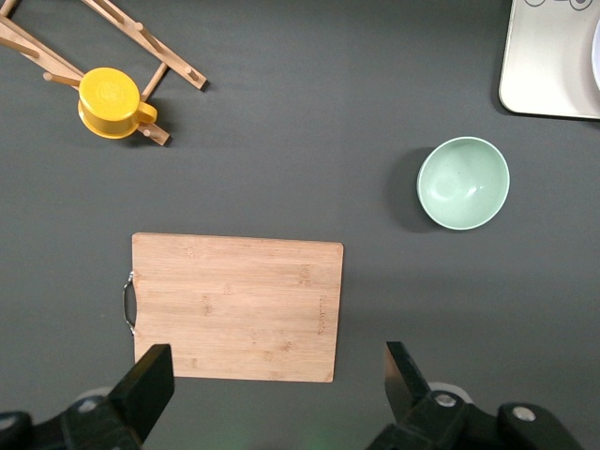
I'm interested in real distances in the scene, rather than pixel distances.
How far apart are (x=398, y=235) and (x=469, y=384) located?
0.30 m

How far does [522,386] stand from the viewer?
0.64 meters

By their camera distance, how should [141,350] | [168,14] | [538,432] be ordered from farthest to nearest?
[141,350], [168,14], [538,432]

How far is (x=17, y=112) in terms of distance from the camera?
0.54 meters

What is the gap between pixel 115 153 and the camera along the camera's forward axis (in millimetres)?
557

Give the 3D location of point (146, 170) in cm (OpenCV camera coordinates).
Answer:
(-24.2, -9.1, 56.2)

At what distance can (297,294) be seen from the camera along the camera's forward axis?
23.18 inches

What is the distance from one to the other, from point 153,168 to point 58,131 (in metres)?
0.15

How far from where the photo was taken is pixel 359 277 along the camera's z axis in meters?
0.60

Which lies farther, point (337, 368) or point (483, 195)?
point (337, 368)

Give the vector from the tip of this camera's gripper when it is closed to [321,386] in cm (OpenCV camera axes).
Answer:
(4.2, 21.2, 46.5)

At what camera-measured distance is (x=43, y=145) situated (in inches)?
21.71

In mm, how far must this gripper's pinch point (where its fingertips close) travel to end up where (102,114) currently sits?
418

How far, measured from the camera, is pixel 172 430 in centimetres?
63.4

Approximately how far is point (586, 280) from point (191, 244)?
2.175 feet

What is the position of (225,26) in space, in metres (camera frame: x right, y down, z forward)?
(-0.114, -0.299, 0.533)

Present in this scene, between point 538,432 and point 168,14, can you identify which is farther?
point 168,14

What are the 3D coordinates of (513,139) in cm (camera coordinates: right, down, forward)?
(33.4, -14.3, 57.3)

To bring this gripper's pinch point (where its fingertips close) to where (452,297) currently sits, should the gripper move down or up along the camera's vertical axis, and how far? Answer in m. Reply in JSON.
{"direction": "down", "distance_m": 0.054}

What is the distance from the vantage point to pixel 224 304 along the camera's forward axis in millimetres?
590

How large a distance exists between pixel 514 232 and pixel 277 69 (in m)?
0.46

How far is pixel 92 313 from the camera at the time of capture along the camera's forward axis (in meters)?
0.60

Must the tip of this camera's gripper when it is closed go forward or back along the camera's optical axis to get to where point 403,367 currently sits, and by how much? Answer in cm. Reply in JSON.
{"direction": "back", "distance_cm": 3.8}

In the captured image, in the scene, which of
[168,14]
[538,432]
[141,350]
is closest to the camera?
[538,432]

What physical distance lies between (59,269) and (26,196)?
12.4 centimetres

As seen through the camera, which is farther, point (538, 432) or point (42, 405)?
point (42, 405)

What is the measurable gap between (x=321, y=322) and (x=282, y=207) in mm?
198
